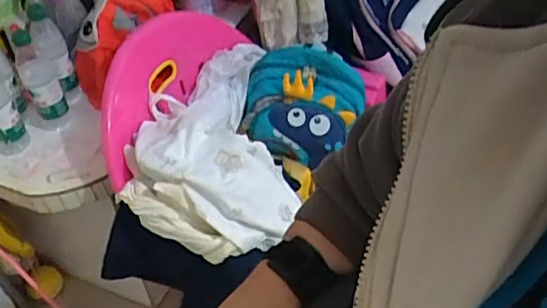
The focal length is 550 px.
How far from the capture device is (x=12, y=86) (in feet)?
3.549

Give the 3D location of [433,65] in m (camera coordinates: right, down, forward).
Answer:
(0.072, -0.040, 0.247)

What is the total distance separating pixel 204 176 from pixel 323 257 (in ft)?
1.624

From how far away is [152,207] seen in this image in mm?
927

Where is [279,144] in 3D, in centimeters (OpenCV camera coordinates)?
(1.1, -1.8, 110.9)

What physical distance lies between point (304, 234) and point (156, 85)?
2.409 ft

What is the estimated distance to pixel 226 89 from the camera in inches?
44.98

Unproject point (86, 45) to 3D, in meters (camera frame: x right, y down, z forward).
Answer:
(-0.368, -0.215, 1.087)

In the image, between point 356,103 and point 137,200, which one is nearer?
point 137,200

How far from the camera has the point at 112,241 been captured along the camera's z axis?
1.022 metres

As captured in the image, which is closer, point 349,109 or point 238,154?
point 238,154

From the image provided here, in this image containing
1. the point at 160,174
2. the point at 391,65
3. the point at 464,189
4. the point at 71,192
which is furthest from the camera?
the point at 391,65

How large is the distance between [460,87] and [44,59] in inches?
39.69

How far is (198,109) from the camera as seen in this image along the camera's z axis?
1.069m

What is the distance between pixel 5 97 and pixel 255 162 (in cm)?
51.1

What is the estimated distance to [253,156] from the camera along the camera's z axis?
96.6 centimetres

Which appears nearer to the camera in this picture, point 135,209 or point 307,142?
point 135,209

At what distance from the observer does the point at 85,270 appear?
58.34 inches

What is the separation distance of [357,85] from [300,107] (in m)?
0.125

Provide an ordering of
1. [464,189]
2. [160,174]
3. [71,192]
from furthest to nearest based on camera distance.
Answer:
[71,192], [160,174], [464,189]

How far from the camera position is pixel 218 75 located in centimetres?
115.8

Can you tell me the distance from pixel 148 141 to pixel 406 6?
78.4 centimetres

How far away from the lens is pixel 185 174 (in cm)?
91.4
